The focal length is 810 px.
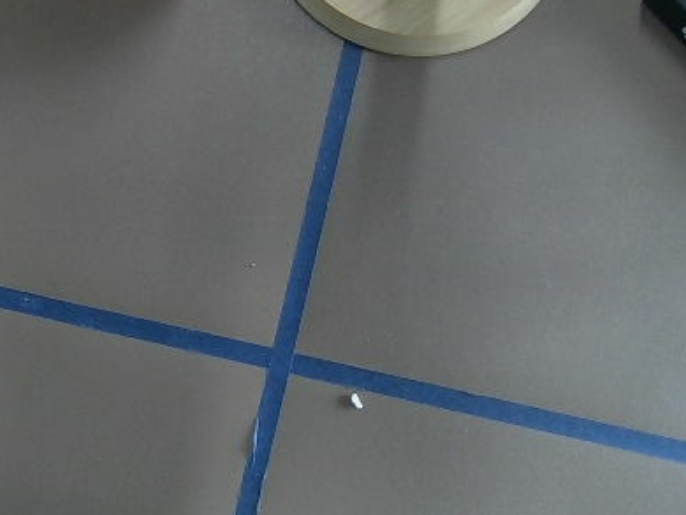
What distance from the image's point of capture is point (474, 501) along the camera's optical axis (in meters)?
0.373

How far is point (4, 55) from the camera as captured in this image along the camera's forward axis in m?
0.388

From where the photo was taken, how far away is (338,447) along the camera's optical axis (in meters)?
0.371

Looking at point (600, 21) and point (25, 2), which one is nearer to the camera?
point (25, 2)

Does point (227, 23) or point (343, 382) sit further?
point (227, 23)

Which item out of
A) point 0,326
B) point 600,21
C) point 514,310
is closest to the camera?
point 0,326

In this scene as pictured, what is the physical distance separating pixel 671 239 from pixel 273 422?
20.7 cm

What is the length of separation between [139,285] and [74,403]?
0.062 meters

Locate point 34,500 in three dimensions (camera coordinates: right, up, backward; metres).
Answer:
(-0.140, -0.110, -0.352)

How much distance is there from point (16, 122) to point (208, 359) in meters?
0.147

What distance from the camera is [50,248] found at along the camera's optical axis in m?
0.373

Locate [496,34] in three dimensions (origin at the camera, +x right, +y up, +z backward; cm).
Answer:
(7.3, 10.7, -41.0)

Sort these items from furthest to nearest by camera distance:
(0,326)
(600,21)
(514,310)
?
(600,21)
(514,310)
(0,326)

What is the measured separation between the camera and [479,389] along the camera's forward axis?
1.256 feet

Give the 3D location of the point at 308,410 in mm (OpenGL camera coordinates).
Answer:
(-16, -71, -373)

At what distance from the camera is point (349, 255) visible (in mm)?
388

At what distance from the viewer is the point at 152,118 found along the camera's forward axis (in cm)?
39.0

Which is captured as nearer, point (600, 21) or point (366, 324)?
point (366, 324)

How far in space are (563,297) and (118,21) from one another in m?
0.252

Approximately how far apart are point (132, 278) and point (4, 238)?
2.52 inches

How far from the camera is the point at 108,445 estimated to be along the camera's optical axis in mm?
360

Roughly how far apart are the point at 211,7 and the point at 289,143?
0.078m

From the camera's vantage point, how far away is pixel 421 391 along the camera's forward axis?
0.380m
